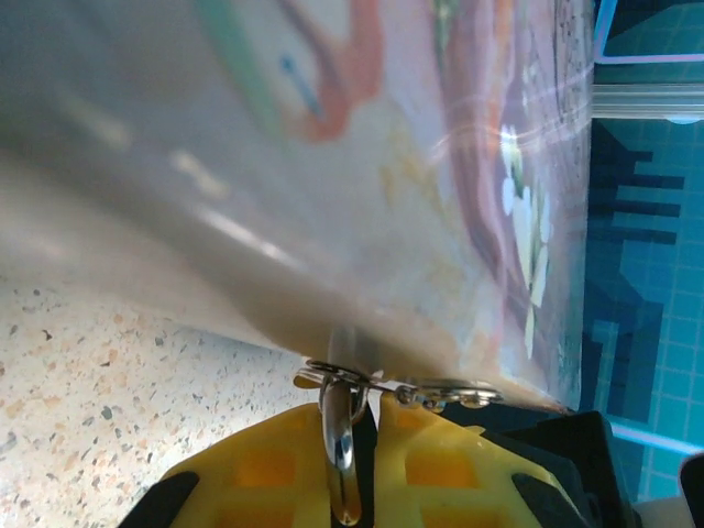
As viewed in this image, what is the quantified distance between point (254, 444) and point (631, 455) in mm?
716

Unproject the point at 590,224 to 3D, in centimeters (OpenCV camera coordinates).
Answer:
(37.8, -6.1, 67.4)

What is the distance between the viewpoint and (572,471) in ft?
0.44

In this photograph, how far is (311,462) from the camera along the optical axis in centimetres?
6.7

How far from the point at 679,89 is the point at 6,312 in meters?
0.83

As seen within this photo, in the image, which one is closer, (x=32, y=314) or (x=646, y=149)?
(x=32, y=314)

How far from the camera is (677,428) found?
588 mm

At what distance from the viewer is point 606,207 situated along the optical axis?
0.67 m

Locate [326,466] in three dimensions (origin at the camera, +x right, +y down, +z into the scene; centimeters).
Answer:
(-0.4, 3.1, 6.4)

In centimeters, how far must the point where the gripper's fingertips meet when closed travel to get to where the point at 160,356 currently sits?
8.8

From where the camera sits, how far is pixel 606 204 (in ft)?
2.20

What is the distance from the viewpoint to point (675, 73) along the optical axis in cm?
61.1

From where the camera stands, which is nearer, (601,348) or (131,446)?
(131,446)

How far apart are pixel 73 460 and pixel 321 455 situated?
0.10 m

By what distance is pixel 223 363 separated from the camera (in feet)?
0.59

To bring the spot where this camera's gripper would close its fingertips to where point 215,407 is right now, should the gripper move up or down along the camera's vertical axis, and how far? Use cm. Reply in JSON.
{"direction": "down", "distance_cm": 2.6}

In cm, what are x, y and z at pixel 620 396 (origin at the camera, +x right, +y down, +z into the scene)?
(39.3, 19.4, 61.8)

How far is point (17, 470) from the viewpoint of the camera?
0.360 ft

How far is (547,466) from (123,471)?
134 mm

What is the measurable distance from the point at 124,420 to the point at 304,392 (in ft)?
0.41

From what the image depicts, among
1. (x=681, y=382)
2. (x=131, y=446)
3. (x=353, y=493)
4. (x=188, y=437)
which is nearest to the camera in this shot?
(x=353, y=493)

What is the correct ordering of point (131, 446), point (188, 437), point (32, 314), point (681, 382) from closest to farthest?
point (32, 314) < point (131, 446) < point (188, 437) < point (681, 382)

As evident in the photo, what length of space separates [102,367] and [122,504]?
52mm

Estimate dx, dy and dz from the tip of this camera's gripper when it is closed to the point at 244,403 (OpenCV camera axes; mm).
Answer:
(-51, 31, 107)

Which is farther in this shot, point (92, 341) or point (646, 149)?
point (646, 149)

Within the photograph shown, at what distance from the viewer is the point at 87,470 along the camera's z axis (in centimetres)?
12.9

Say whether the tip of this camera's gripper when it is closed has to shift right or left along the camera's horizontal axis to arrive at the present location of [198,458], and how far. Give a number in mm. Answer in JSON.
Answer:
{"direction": "left", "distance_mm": 25}
